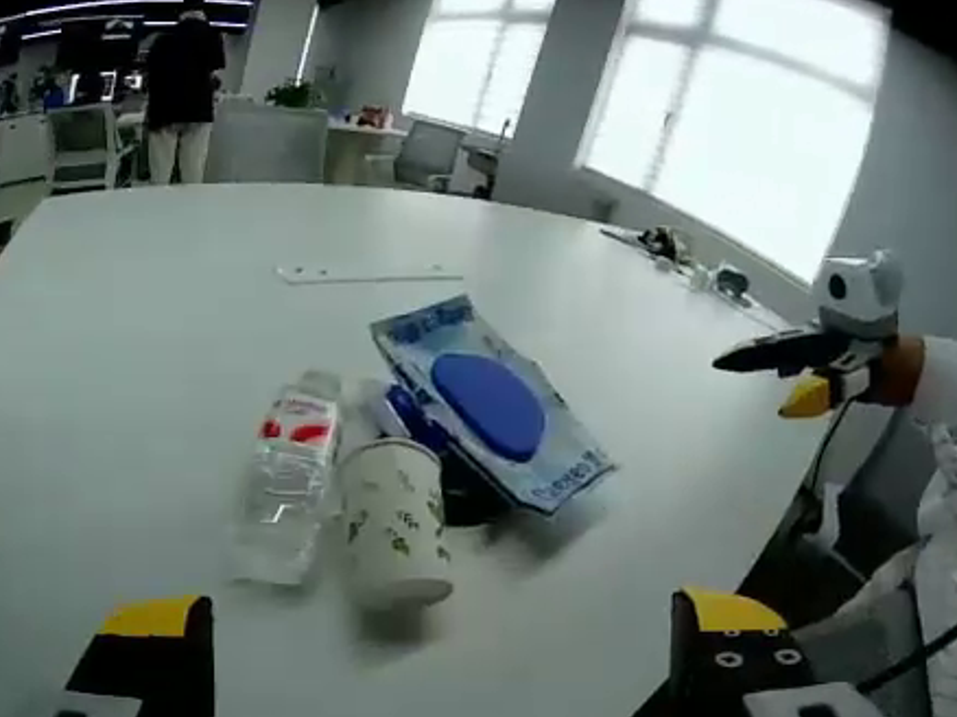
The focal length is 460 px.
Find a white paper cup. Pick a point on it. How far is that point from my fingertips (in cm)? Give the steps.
Where the fingertips would meet: at (432, 576), depth ≈ 12.4 cm
White paper cup: at (396, 556), depth ≈ 22.0 cm
Ahead = object depth - fingertip depth = 22.0 - 12.4 = 9.6 cm
Right of the fingertips ≈ -2.0 cm
Down from the fingertips ≈ 2.8 cm
Distance = √(ahead² + right² + down²) = √(9.6² + (-2.0)² + 2.8²) = 10.2 cm
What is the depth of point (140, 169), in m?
2.178
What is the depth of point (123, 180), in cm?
204.1
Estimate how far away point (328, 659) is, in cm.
21.3
